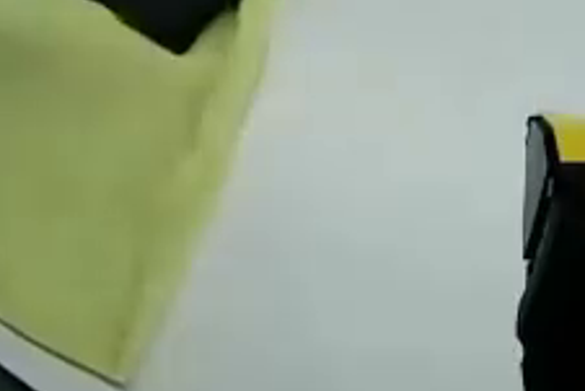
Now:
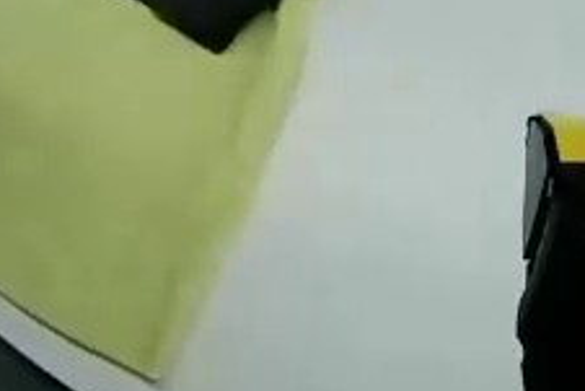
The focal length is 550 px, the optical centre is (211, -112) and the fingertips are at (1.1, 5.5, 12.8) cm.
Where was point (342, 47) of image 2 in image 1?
[307, 44]
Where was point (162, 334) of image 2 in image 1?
[129, 335]
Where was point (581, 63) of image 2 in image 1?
[555, 54]
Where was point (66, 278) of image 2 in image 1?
[31, 281]
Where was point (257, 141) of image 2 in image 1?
[221, 140]
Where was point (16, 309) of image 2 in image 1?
out of view
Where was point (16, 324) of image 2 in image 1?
out of view
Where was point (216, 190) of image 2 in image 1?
[181, 190]
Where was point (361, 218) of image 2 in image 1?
[330, 217]
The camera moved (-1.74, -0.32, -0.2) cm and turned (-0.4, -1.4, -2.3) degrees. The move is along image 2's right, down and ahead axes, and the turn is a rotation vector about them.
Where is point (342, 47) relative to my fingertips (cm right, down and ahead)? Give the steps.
Match in image 1: (307, 44)
Lens distortion: too large to triangulate
Depth: about 29.3 cm
Right of the camera: about 7.4 cm
Down from the camera: about 8.9 cm
Offset = (right, down, depth) - fingertips = (7.4, 8.9, 29.3) - (1.1, 5.5, 12.8) = (6.3, 3.4, 16.5) cm
Is that point where the fingertips would close? no
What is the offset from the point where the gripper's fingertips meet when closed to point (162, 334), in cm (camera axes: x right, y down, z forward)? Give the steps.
Match in image 1: (129, 335)
Lens distortion: too large to triangulate
Depth: about 18.3 cm
Right of the camera: about -2.1 cm
Down from the camera: about 19.7 cm
Offset = (right, down, depth) - fingertips = (-2.1, 19.7, 18.3) - (1.1, 5.5, 12.8) = (-3.2, 14.2, 5.5) cm
Is that point where the fingertips would close? no
